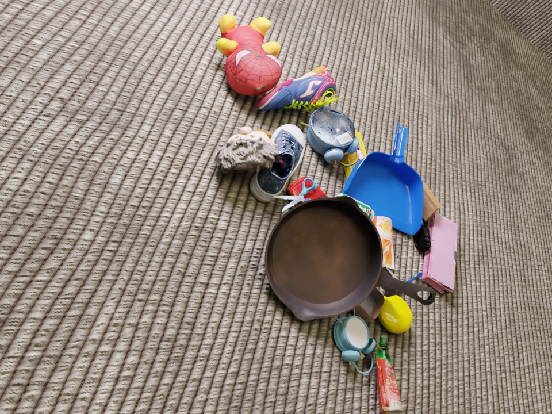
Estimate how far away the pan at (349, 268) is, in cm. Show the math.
Edge pixels: (271, 288), (433, 288)
Real size ≈ 31.6 cm
Size in the image = 433 - 271 = 162 px
Focal length ≈ 530 px
Distance from the camera = focal length · real size / size in the image = 530 · 31.6 / 162 = 103.4 cm
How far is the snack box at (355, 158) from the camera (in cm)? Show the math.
Edge pixels: (362, 139), (345, 176)
Real size ≈ 10.5 cm
Size in the image = √((362 - 345)² + (176 - 139)²) = 41 px
Distance from the camera = focal length · real size / size in the image = 530 · 10.5 / 41 = 135.7 cm
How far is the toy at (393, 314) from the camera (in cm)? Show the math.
Edge pixels: (395, 295), (395, 334)
Real size ≈ 8.5 cm
Size in the image = 334 - 295 = 39 px
Distance from the camera = focal length · real size / size in the image = 530 · 8.5 / 39 = 115.5 cm
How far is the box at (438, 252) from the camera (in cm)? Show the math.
Edge pixels: (444, 216), (437, 291)
Real size ≈ 19.7 cm
Size in the image = √((444 - 437)² + (291 - 216)²) = 75 px
Distance from the camera = focal length · real size / size in the image = 530 · 19.7 / 75 = 139.2 cm
